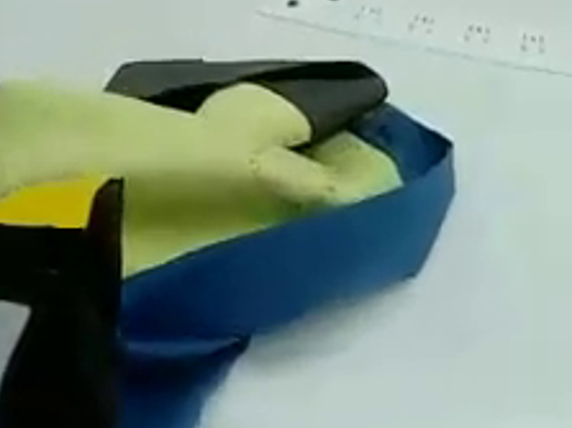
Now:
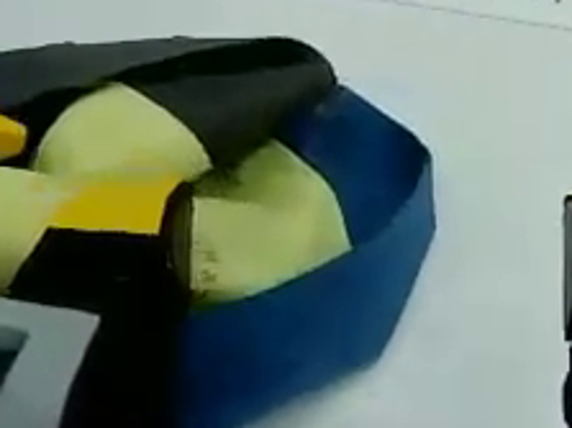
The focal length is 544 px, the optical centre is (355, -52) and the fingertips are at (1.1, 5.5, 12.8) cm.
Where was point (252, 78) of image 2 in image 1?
[341, 84]
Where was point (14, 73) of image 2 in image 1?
[156, 73]
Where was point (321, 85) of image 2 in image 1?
[378, 96]
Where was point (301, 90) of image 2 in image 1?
[367, 97]
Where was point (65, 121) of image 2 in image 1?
[211, 102]
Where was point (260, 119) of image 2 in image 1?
[344, 111]
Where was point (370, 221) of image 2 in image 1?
[414, 173]
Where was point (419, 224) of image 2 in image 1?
[443, 188]
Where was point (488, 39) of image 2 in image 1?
[486, 77]
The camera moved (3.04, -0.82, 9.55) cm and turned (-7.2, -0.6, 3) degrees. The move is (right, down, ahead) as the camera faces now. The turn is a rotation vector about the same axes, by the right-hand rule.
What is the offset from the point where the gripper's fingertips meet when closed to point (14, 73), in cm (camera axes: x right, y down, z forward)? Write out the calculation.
Match in image 1: (156, 73)
Lens distortion: too large to triangulate
Depth by eye ≈ 15.9 cm
Right of the camera ≈ -11.9 cm
Down from the camera ≈ 4.4 cm
Offset = (right, down, depth) − fingertips = (-11.9, 4.4, 15.9) − (1.1, 5.5, 12.8) = (-13.0, -1.1, 3.1) cm
Would closing now pinch that exact spot? no
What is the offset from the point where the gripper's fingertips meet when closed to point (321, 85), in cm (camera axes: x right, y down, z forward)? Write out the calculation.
Match in image 1: (378, 96)
Lens distortion: small
Without the rotation = (378, 96) rotated by (7.2, 0.6, -3) degrees = (389, 23)
Parallax in x = 389 − 321 = 68 px
Pixels from centre = 389 − 355 = 34 px
Depth = (focal length × move right − pixels from centre × move ahead) / parallax = (544 × 3.04 − 34 × 9.55) / 68 = (1653.76 − 324.7) / 68 = 1329.06 / 68 = 19.5 cm
Right of the camera = (x − centre x) × depth / focal length = (321 − 355) × 19.5 / 544 = -1.2 cm
Down from the camera = (y − centre y) × depth / focal length = (85 − (-52)) × 19.5 / 544 = 4.9 cm
Offset = (right, down, depth) − fingertips = (-1.2, 4.9, 19.5) − (1.1, 5.5, 12.8) = (-2.3, -0.6, 6.7) cm
Would closing now pinch that exact spot? no
